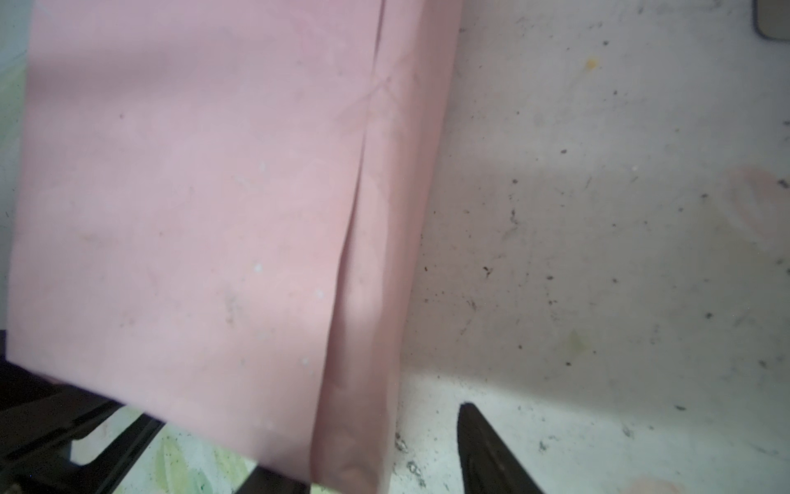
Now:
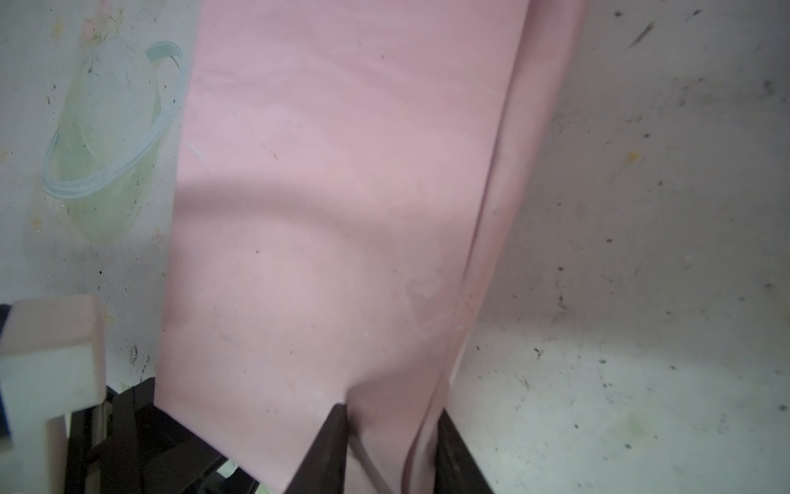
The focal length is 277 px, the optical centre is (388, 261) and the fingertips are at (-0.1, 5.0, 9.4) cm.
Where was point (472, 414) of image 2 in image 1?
[415, 341]
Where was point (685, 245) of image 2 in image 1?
[633, 156]
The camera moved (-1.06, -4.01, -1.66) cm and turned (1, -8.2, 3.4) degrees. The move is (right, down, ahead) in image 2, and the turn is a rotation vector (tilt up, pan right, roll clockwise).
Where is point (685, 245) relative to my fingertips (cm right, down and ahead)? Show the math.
Match in image 1: (633, 156)
Lens distortion: small
With the camera's turn undone = (633, 156) rotated by (-1, 8.2, -3.4) degrees = (704, 128)
Parallax in y = 128 - 245 = -117 px
Pixels from centre = 128 - 261 = -133 px
Depth = (focal length × move down - pixels from centre × move ahead) / parallax = (277 × (-4.01) - (-133) × (-1.66)) / (-117) = (-1110.77 - 220.78) / (-117) = -1331.55 / (-117) = 11.4 cm
Right of the camera = (x - centre x) × depth / focal length = (685 - 388) × 11.4 / 277 = 12.2 cm
Down from the camera = (y - centre y) × depth / focal length = (245 - 261) × 11.4 / 277 = -0.7 cm
Offset = (right, down, depth) - fingertips = (12.2, -0.7, 11.4) - (-0.1, 5.0, 9.4) = (12.3, -5.7, 2.0) cm
Would closing now pinch that exact spot? no
